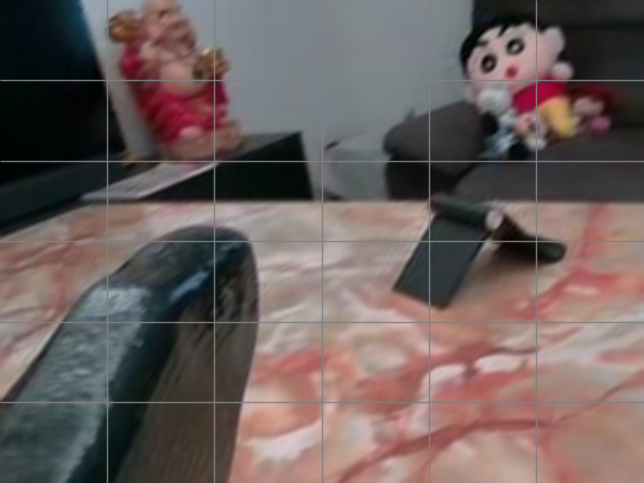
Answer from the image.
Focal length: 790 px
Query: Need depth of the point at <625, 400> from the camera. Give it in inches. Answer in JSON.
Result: {"result_in": 15.8}
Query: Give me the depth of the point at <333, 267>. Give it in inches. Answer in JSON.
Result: {"result_in": 27.6}
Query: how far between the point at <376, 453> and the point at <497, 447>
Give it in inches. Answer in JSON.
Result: {"result_in": 2.5}
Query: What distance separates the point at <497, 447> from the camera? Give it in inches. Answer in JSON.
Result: {"result_in": 15.3}
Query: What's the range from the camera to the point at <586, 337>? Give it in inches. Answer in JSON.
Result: {"result_in": 18.9}
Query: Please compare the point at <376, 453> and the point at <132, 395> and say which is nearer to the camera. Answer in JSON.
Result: {"result": "point at <132, 395>"}
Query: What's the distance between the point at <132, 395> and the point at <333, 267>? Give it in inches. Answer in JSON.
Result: {"result_in": 25.1}
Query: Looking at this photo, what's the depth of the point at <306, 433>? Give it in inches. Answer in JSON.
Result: {"result_in": 17.4}
